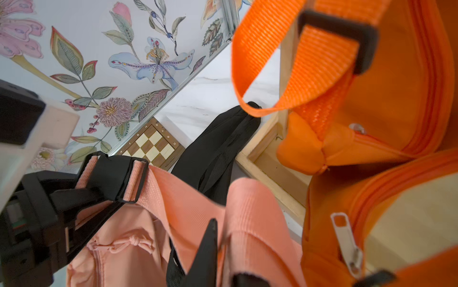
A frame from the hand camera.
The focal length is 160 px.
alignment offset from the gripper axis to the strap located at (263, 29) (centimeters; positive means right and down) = [+2.0, -9.8]
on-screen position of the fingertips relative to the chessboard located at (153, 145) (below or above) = below
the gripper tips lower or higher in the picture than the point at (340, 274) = higher
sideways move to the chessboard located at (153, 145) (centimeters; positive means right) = -15.7
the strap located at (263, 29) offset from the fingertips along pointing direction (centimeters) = 3.4
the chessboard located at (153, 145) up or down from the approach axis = down
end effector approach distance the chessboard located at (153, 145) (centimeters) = 24.5
